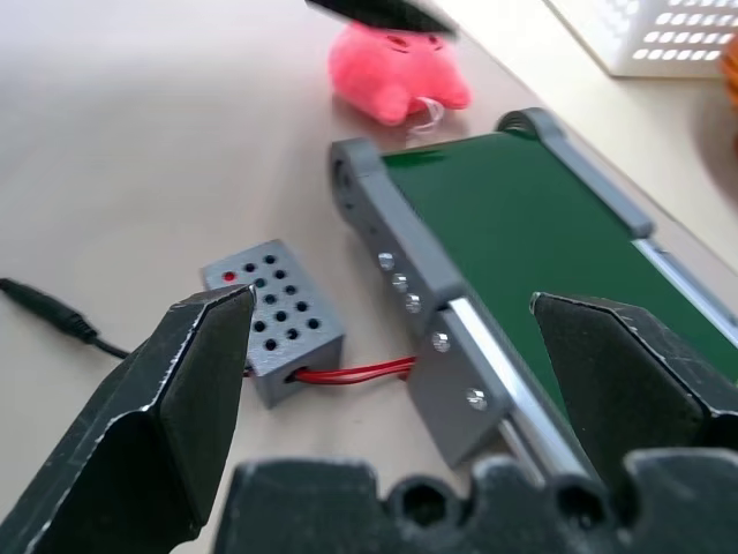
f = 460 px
viewer distance to the belt at x=542, y=242: 0.190 meters
deeper object, the point at x=408, y=270 vs the point at x=603, y=472: The point at x=408, y=270
